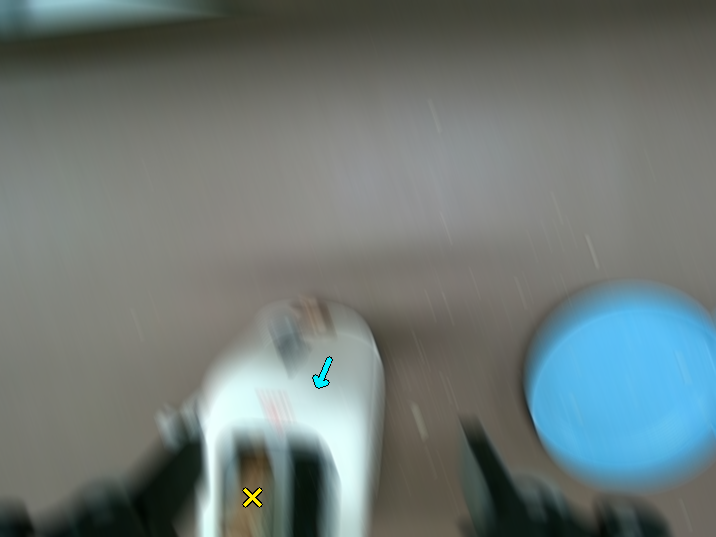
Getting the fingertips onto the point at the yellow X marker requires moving 6.6 cm to the left, 10.4 cm down and 12.4 cm forward.
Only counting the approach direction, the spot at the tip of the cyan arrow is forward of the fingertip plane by 14.7 cm.
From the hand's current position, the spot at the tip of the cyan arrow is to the left.
